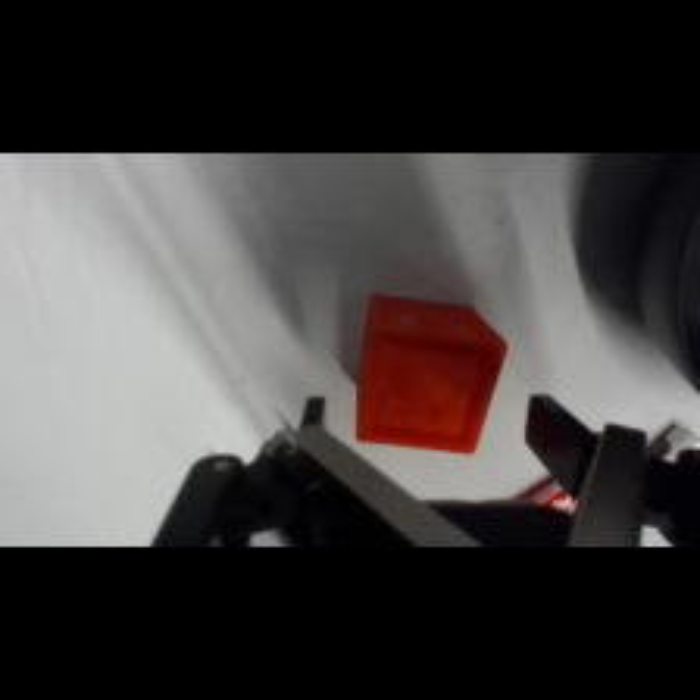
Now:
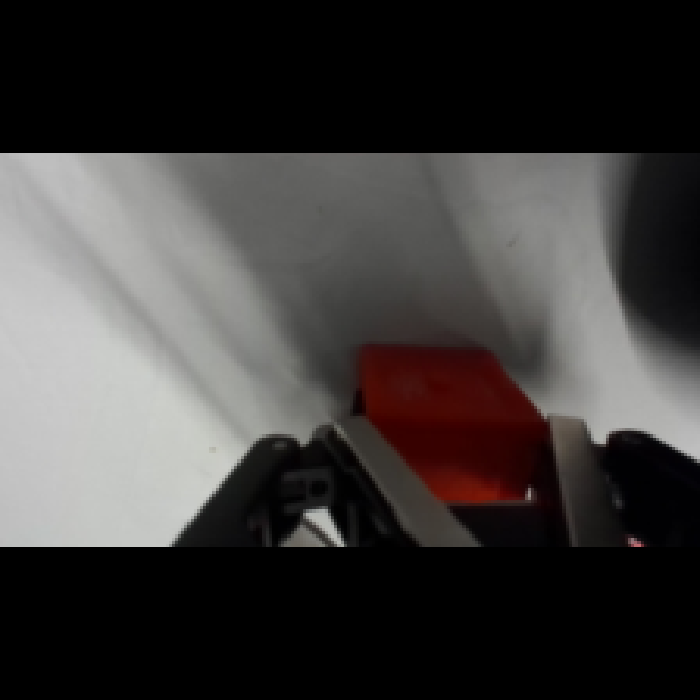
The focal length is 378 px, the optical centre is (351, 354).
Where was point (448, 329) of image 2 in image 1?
[443, 288]
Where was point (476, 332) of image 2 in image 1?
[465, 292]
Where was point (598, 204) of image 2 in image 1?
[564, 196]
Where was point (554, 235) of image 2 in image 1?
[530, 217]
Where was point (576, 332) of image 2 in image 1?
[544, 299]
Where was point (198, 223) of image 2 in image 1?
[255, 182]
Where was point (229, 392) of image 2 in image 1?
[259, 328]
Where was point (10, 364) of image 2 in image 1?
[79, 288]
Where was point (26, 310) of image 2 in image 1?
[102, 242]
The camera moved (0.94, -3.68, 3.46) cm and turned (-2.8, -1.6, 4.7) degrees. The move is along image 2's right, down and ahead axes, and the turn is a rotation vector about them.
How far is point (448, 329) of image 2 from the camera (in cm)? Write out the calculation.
Match in image 1: (443, 288)
Lens distortion: small
Without the rotation = (443, 288) rotated by (2.8, 1.6, -4.7) degrees = (449, 260)
Disparity in y = 260 - 329 = -69 px
Pixels from centre = 260 - 354 = -94 px
Depth = (focal length · move down - pixels from centre · move ahead) / disparity = (378 · (-3.68) - (-94) · 3.46) / (-69) = (-1391.04 - (-325.24)) / (-69) = -1065.8 / (-69) = 15.4 cm
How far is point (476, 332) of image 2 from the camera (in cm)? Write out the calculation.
Match in image 1: (465, 292)
Lens distortion: small
Without the rotation = (465, 292) rotated by (2.8, 1.6, -4.7) degrees = (471, 262)
Disparity in y = 262 - 332 = -70 px
Pixels from centre = 262 - 354 = -92 px
Depth = (focal length · move down - pixels from centre · move ahead) / disparity = (378 · (-3.68) - (-92) · 3.46) / (-70) = (-1391.04 - (-318.32)) / (-70) = -1072.72 / (-70) = 15.3 cm
